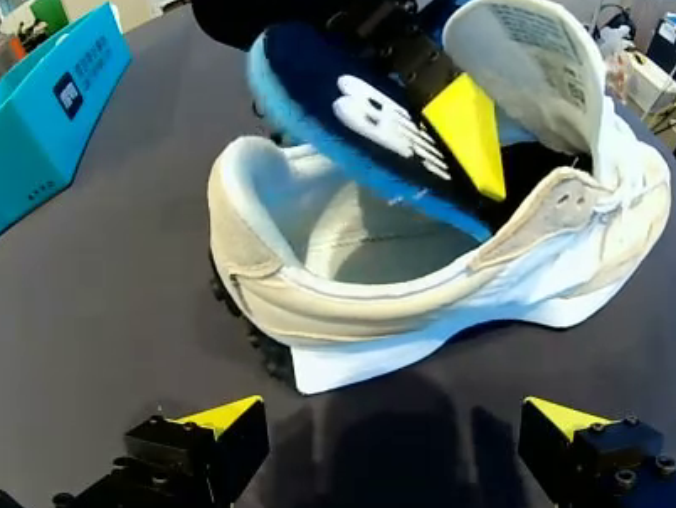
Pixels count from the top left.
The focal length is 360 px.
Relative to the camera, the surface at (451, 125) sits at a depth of 10.5 centimetres.
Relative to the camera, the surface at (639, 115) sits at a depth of 140.9 centimetres.
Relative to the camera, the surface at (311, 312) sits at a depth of 11.8 centimetres.
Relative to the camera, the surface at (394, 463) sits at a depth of 15.5 centimetres.
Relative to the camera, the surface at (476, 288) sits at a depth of 11.5 centimetres.
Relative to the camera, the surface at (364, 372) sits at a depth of 17.3 centimetres.
